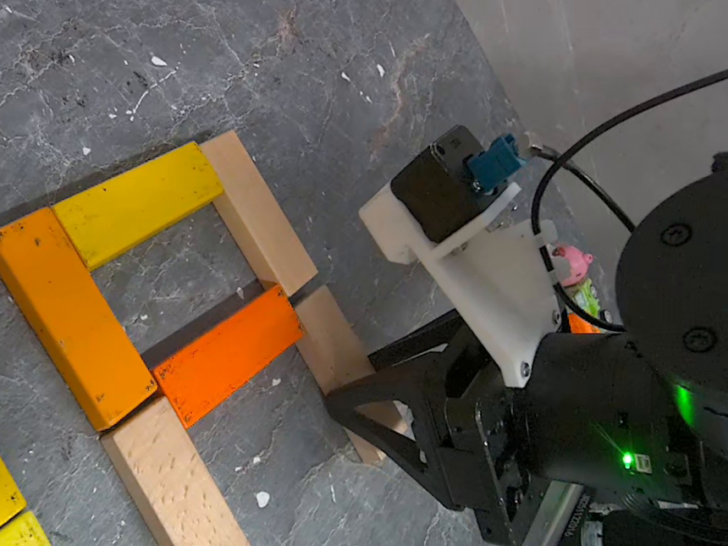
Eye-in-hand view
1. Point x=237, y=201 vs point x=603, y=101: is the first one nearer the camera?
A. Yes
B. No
A
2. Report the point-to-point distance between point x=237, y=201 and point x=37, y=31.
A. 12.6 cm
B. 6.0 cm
A
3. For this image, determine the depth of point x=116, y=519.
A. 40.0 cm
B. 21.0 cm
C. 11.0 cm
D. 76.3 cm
B
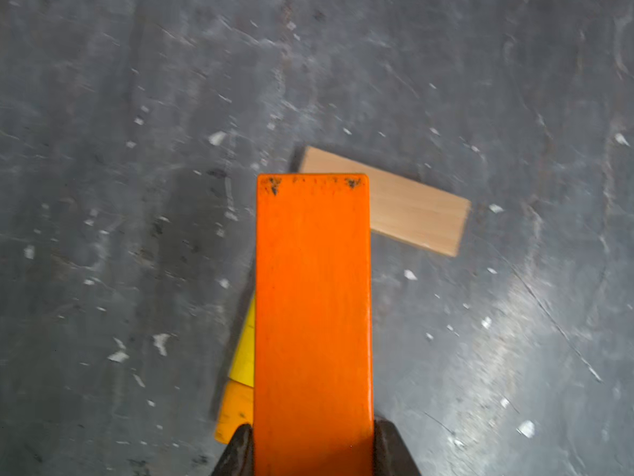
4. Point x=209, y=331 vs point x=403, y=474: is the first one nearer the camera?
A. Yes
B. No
B
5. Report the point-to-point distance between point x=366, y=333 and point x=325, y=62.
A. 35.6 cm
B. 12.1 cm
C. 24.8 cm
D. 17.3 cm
D
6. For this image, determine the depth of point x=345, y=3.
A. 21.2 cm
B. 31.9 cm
A
